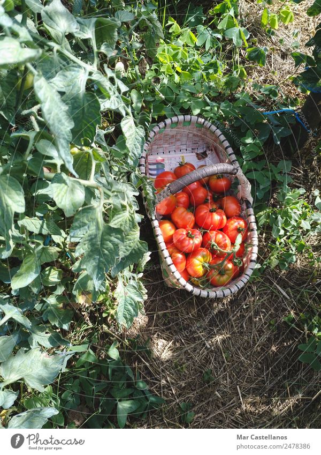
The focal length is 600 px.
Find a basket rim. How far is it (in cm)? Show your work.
Pixel: (247, 205)
Edge pixels: (183, 115), (222, 297)
Size in the image = √((222 - 183)² + (297 - 115)²) = 186 px
Actual size ≈ 42.1 cm
Depth = focal length · actual size / size in the image = 600 · 42.1 / 186 = 135.8 cm
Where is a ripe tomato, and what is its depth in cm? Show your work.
Pixel: (210, 216)
Edge pixels: (195, 210), (225, 223)
Size in the image = √((225 - 195)² + (223 - 210)²) = 33 px
Actual size ≈ 7.7 cm
Depth = focal length · actual size / size in the image = 600 · 7.7 / 33 = 140.0 cm
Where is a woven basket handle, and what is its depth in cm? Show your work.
Pixel: (195, 178)
Edge pixels: (156, 195), (231, 165)
Size in the image = √((231 - 156)² + (195 - 165)²) = 81 px
Actual size ≈ 17.8 cm
Depth = focal length · actual size / size in the image = 600 · 17.8 / 81 = 131.9 cm
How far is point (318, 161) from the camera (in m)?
1.540
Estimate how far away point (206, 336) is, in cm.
137.9
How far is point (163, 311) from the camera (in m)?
1.383
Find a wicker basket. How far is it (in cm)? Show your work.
Pixel: (216, 162)
Edge pixels: (181, 115), (221, 297)
Size in the image = √((221 - 181)² + (297 - 115)²) = 186 px
Actual size ≈ 44.7 cm
Depth = focal length · actual size / size in the image = 600 · 44.7 / 186 = 144.2 cm
